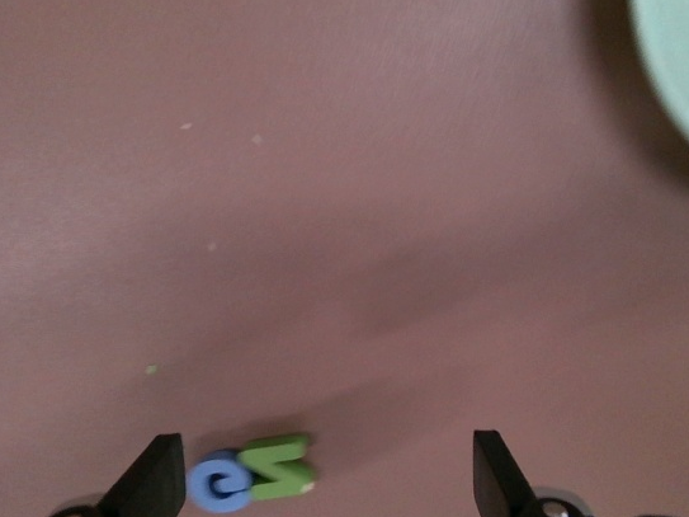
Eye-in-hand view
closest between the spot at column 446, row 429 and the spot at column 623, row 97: The spot at column 623, row 97
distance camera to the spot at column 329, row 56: 21 centimetres
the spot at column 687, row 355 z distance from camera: 23 centimetres
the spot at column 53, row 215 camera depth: 22 centimetres
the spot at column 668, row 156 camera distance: 21 centimetres
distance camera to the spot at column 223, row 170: 22 centimetres
